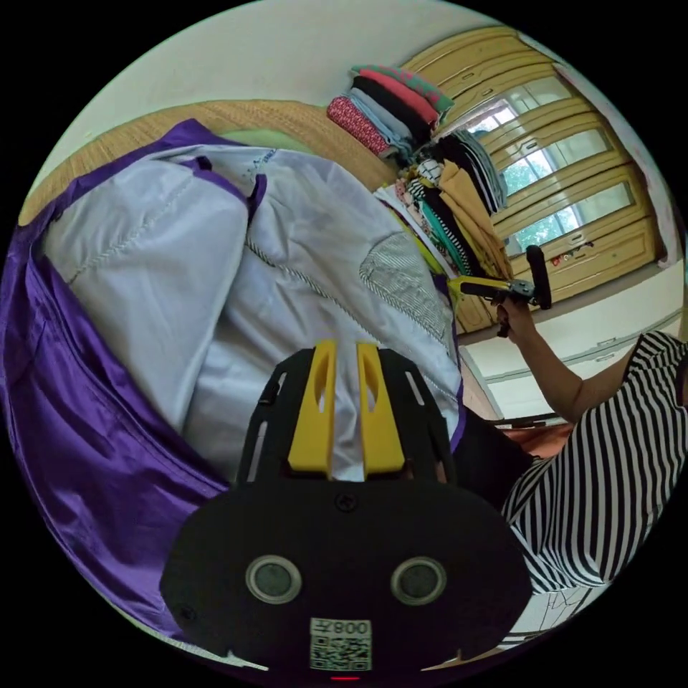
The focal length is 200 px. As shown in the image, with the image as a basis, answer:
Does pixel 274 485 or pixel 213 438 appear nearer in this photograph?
pixel 274 485

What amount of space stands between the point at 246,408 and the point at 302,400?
107 mm

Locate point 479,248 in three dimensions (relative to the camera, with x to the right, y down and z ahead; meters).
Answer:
(0.322, -0.251, 0.399)

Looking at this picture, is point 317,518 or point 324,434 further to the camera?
point 324,434

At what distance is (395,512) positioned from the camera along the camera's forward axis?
0.143 ft

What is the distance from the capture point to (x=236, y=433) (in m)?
0.15

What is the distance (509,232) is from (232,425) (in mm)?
1673

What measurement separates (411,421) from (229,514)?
0.07 meters

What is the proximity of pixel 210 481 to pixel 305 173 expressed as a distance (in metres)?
0.41

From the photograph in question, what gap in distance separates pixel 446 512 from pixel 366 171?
0.72 metres

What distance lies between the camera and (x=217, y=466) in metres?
0.14

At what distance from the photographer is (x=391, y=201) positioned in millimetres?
402

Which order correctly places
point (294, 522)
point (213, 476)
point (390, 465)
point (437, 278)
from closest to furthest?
point (294, 522)
point (390, 465)
point (213, 476)
point (437, 278)

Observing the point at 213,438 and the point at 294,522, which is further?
the point at 213,438

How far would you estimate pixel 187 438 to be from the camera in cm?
13.0

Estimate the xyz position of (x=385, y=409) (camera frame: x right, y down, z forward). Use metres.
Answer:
(0.016, 0.024, 0.081)

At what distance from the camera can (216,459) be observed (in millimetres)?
139

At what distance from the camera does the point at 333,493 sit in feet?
0.16

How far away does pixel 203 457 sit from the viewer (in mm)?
134

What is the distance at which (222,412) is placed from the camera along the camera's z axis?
0.496ft

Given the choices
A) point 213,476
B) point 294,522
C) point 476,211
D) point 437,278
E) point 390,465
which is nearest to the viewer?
point 294,522

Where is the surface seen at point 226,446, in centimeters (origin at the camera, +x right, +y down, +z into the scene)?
(-10.6, 8.3, 14.7)

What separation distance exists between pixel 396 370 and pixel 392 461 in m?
0.05
